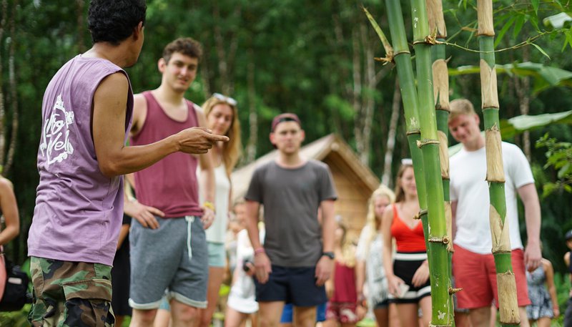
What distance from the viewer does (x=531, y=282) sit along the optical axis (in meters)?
7.55

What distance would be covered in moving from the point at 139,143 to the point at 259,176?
69.3 inches

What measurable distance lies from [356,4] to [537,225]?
2193 centimetres

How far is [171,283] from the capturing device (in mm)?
4488

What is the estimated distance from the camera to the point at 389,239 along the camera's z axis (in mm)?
6211

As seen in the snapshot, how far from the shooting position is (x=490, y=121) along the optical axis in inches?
100

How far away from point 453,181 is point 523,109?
13.7m

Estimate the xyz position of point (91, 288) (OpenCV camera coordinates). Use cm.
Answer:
(-73, 47, 253)

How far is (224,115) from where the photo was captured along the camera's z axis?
6016mm

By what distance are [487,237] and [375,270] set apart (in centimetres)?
245

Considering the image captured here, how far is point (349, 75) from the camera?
90.8 feet

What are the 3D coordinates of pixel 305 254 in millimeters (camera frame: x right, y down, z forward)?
(170, 787, 5855)

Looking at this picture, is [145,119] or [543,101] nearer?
[145,119]

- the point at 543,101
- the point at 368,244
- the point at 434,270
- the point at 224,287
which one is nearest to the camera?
the point at 434,270

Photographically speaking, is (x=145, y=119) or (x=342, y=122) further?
(x=342, y=122)

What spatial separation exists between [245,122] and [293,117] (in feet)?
67.4

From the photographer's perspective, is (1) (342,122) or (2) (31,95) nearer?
(2) (31,95)

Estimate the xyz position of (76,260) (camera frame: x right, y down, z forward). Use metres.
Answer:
(-0.79, 0.36, 2.53)

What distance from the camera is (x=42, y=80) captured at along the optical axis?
1301cm

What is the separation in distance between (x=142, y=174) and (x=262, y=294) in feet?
5.85

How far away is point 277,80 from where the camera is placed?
27.8 metres

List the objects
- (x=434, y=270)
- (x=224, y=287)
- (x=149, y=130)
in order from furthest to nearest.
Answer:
(x=224, y=287) → (x=149, y=130) → (x=434, y=270)

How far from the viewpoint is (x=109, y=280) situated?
262cm
